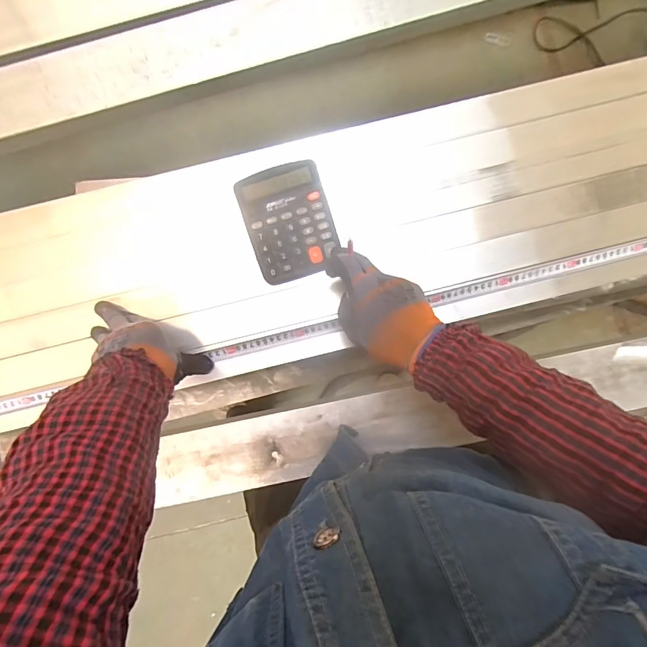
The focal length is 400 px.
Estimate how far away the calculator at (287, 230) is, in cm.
55.2
